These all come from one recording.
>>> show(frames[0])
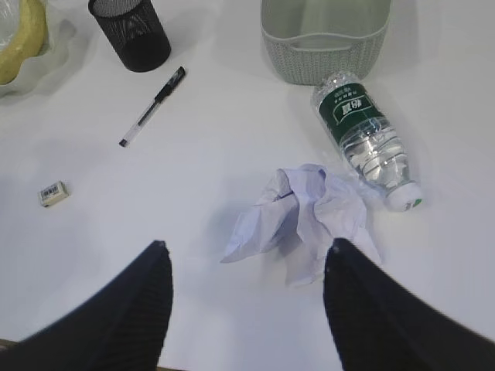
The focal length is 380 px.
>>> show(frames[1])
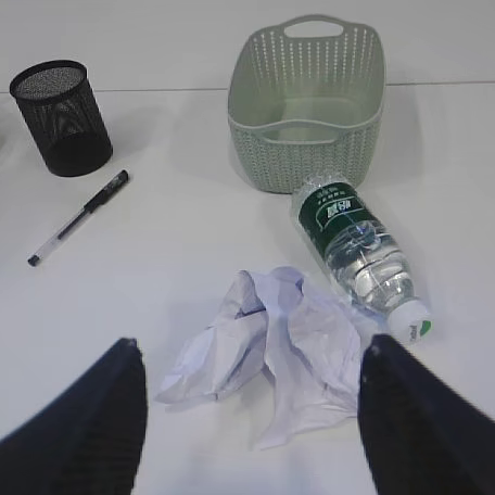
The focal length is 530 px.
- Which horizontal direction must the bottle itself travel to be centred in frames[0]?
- Left.
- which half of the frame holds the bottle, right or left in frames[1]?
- Right.
